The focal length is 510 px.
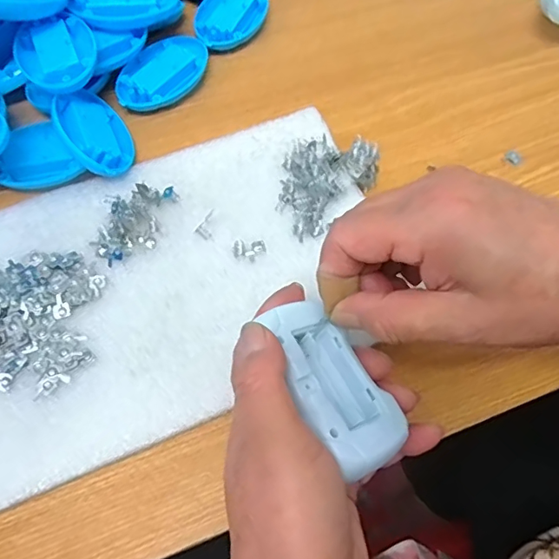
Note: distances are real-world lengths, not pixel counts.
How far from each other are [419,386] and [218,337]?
0.121 m

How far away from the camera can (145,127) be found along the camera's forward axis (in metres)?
0.392

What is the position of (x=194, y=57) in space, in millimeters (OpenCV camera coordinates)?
(-67, -177, 404)

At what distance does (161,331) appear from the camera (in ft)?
0.995

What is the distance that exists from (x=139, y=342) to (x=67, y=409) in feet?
0.173

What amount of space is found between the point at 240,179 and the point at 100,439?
19.1 centimetres

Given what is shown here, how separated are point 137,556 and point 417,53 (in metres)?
0.424

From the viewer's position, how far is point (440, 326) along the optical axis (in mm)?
209

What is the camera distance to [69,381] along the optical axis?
0.948ft

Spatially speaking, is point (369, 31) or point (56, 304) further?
point (369, 31)

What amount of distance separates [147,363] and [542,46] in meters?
0.417

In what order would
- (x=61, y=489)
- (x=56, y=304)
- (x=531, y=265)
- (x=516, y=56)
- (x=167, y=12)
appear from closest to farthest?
(x=531, y=265) < (x=61, y=489) < (x=56, y=304) < (x=167, y=12) < (x=516, y=56)

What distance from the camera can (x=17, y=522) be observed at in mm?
264

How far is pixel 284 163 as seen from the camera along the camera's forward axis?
359mm

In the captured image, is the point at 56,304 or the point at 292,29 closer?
the point at 56,304

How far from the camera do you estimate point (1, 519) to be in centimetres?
26.3

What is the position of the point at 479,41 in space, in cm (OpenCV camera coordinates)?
(17.5, -20.9, 44.4)

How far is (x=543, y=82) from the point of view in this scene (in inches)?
16.59

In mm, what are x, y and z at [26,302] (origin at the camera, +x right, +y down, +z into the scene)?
(-154, 14, 308)

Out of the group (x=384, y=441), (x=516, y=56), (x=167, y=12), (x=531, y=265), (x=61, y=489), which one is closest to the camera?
(x=531, y=265)

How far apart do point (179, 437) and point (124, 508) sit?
0.044 meters

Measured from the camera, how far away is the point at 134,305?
311mm
